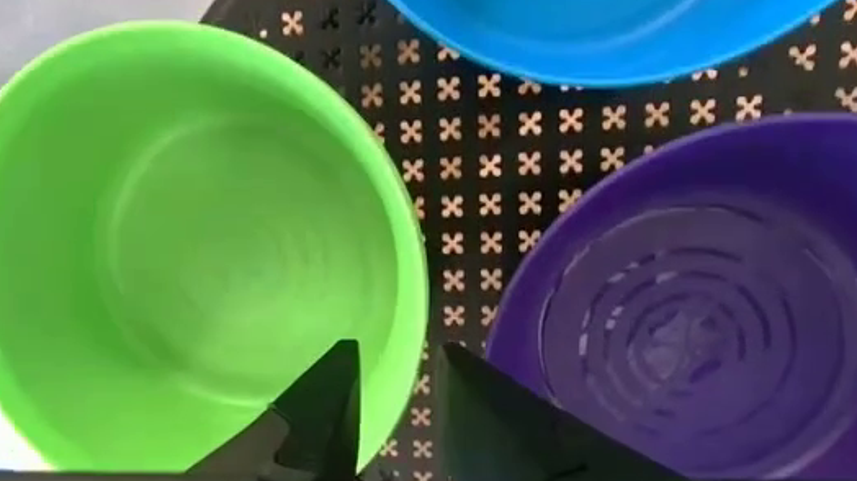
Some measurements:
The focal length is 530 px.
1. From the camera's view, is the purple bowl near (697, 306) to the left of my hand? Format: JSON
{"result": false}
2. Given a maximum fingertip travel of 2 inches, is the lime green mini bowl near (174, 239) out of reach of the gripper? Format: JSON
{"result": true}
